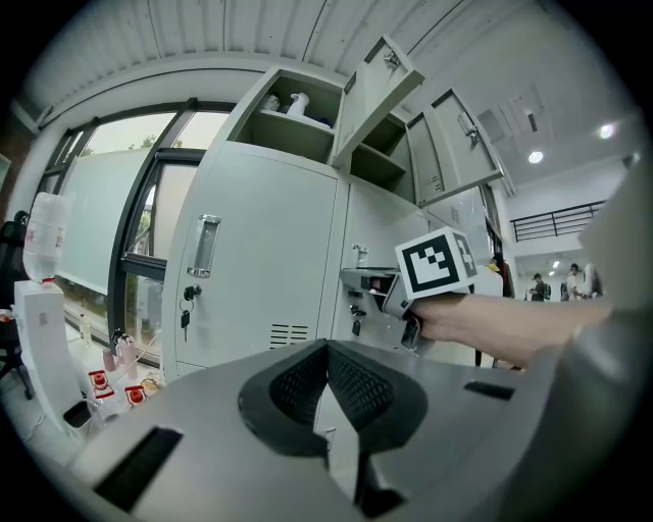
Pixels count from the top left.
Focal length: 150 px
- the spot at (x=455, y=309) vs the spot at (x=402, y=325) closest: The spot at (x=455, y=309)
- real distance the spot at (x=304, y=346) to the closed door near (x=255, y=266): 0.197 metres
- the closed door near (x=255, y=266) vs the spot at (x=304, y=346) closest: The spot at (x=304, y=346)
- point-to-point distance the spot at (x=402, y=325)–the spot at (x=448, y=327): 0.060 metres
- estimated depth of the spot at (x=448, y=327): 0.145 metres
